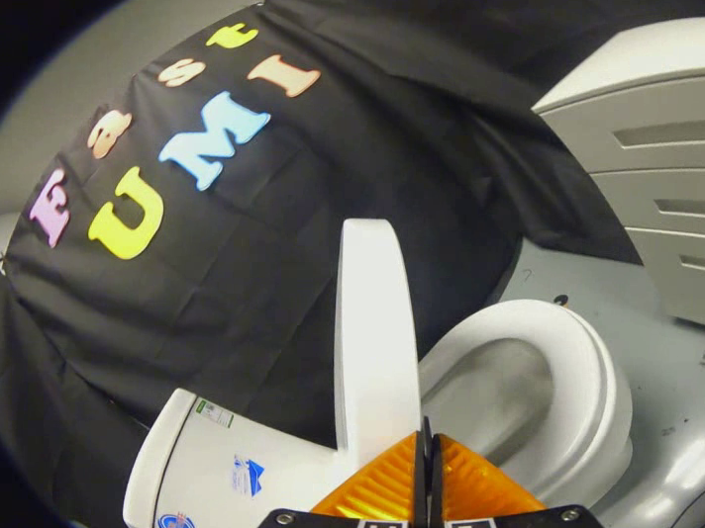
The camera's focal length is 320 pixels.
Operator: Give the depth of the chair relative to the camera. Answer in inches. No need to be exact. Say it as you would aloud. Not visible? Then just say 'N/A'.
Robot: N/A
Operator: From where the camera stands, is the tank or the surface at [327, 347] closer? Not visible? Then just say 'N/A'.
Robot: The tank.
